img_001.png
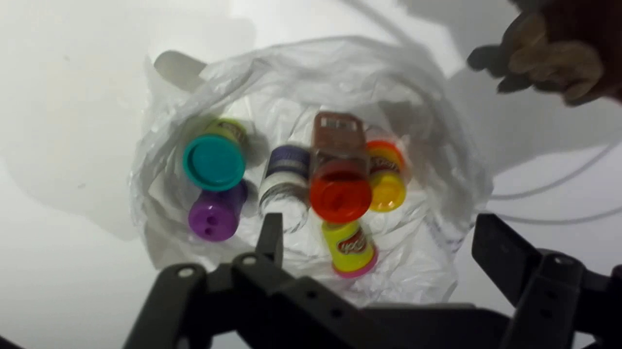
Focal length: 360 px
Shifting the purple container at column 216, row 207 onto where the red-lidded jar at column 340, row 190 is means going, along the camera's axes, 10.3 cm right, 1.8 cm up and 6.9 cm back.
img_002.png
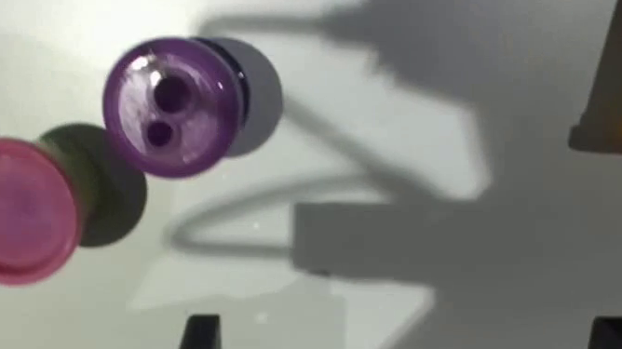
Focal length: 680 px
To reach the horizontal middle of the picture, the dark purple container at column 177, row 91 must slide right.
